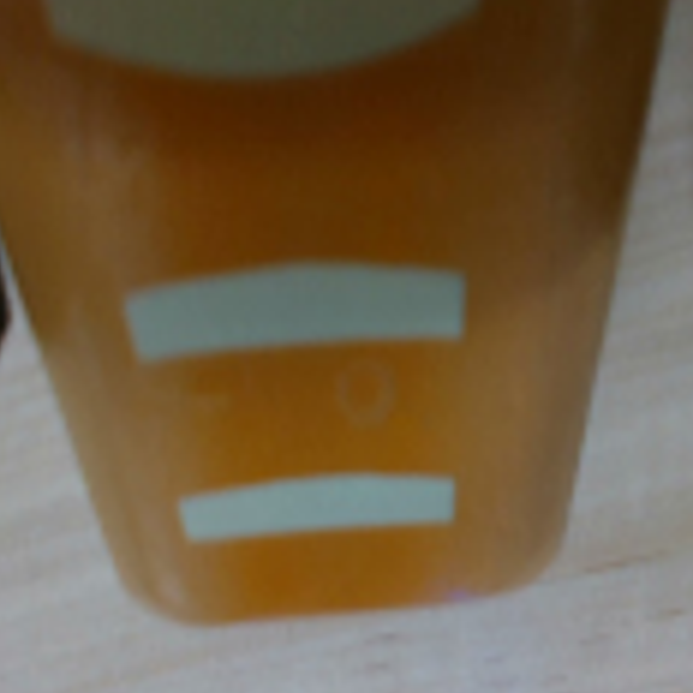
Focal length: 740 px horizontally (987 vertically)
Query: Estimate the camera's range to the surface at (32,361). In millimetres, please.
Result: 87 millimetres
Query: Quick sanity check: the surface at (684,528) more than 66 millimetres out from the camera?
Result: yes
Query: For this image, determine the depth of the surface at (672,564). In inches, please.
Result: 4.5 inches
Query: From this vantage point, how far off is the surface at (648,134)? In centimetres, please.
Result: 7.3 centimetres
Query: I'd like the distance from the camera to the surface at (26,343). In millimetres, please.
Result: 86 millimetres
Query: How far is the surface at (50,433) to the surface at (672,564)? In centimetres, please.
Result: 9.1 centimetres
